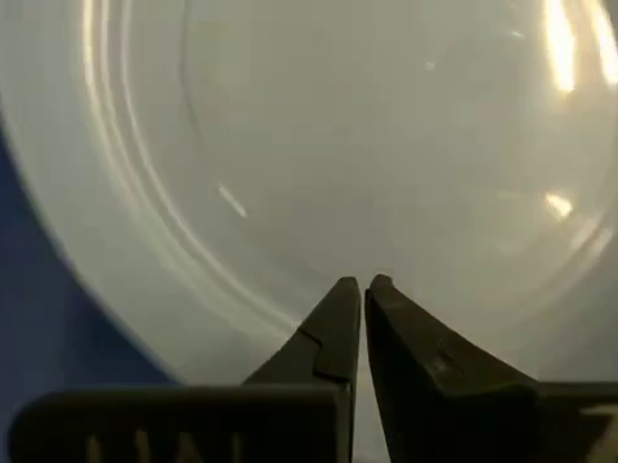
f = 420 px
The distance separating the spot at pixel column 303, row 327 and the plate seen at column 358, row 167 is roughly 72 millimeters.
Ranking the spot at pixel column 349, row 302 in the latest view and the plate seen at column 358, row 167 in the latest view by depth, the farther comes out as the plate seen at column 358, row 167 in the latest view.
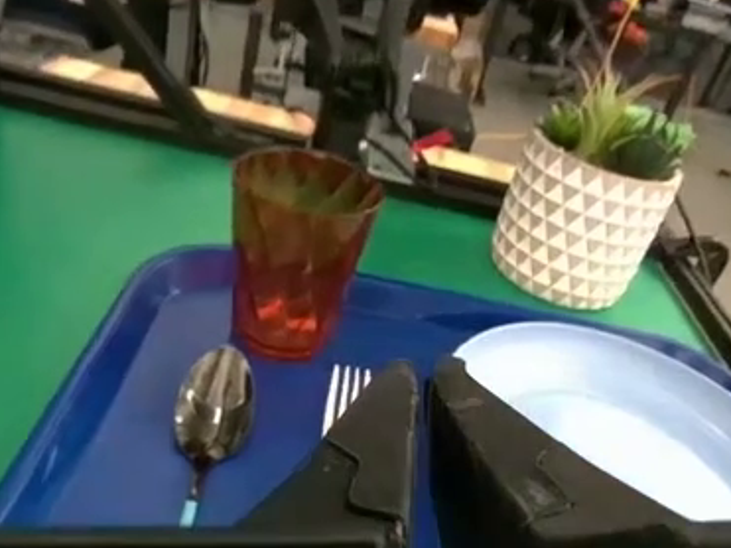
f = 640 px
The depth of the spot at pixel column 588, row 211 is 500 millimeters.
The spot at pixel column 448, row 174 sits 718 millimeters from the camera.
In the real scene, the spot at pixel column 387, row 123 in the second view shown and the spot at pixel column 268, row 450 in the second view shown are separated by 435 millimeters, point to point.
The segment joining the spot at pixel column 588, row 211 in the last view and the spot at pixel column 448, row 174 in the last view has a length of 241 millimeters.
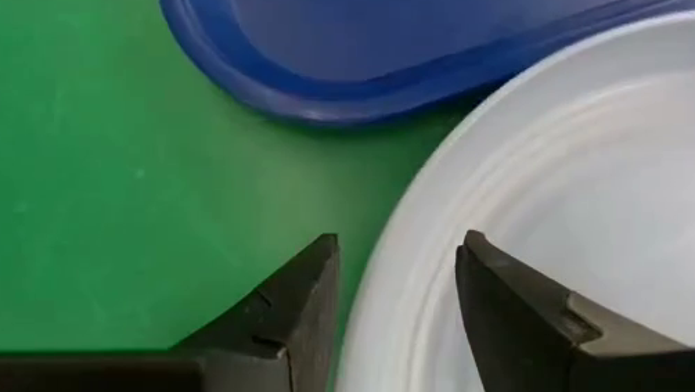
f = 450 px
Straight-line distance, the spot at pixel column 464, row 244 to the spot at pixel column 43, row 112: 174 millimeters.
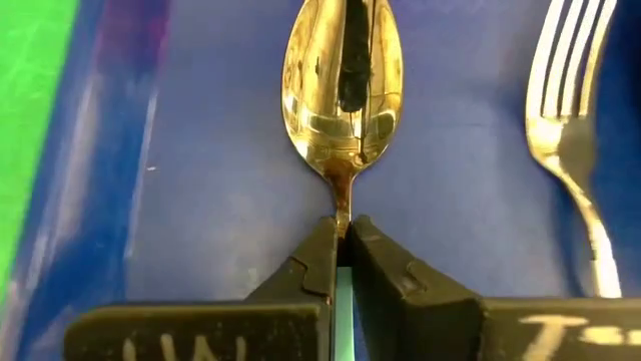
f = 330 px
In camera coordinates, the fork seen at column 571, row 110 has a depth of 121 millimeters.
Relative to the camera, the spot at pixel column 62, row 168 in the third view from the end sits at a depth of 556 millimeters.
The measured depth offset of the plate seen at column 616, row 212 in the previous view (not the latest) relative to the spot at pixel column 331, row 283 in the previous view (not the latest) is 61 millimeters.
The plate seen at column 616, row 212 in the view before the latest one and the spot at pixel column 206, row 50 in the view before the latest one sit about 155 millimeters from each other.
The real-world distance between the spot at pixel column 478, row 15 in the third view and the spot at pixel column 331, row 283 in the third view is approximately 128 millimeters.
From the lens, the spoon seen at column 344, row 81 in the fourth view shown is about 107 millimeters away.
